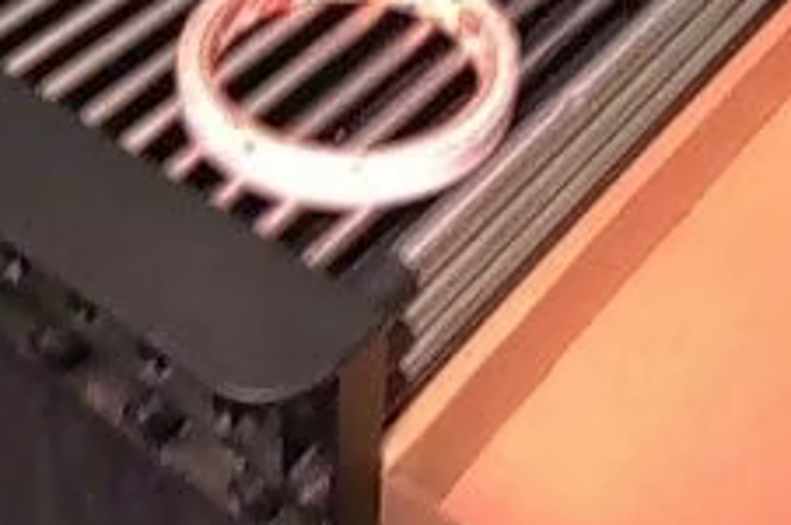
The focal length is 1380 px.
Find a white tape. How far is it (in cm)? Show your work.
Position in the image: (316, 176)
Opposite edges: (176, 78), (519, 78)
Apparent size = 519 − 176 = 343 px
Actual size ≈ 9.1 cm
Distance = focal length × actual size ÷ apparent size = 1380 × 9.1 ÷ 343 = 36.6 cm
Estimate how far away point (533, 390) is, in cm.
33.0
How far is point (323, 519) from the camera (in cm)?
28.0
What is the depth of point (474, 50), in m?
0.390
